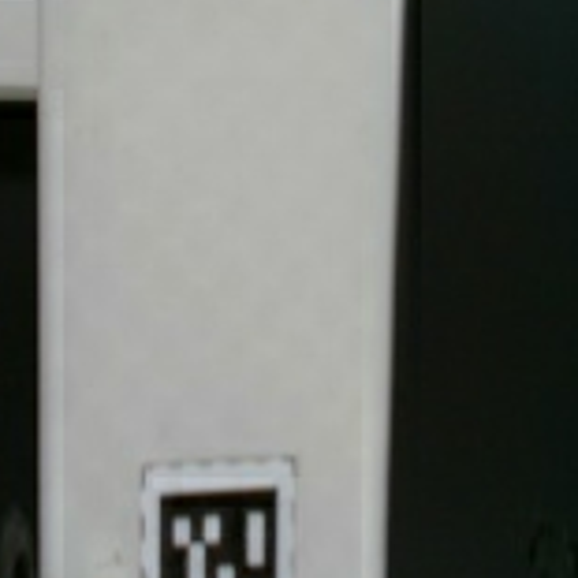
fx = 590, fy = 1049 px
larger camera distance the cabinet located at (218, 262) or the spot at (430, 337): the spot at (430, 337)
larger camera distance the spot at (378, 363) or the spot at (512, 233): the spot at (512, 233)
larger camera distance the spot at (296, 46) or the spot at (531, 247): the spot at (531, 247)
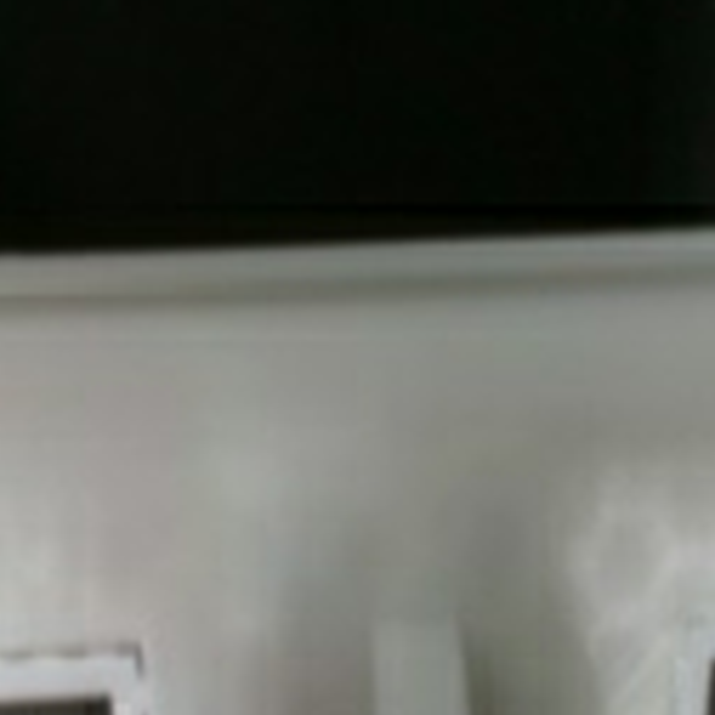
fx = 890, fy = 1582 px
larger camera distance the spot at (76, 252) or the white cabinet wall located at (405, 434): the spot at (76, 252)
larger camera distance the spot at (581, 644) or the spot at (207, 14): the spot at (207, 14)
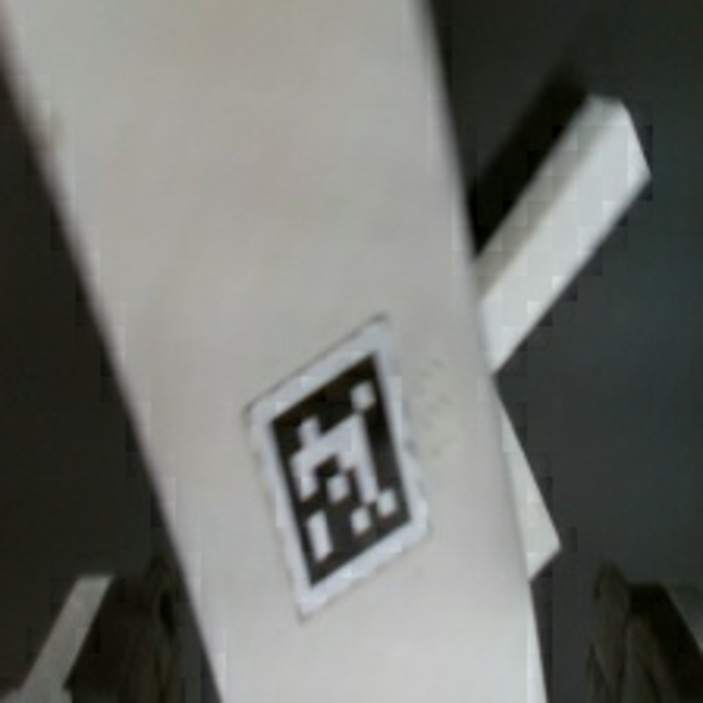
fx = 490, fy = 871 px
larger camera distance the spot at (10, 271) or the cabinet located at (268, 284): the spot at (10, 271)
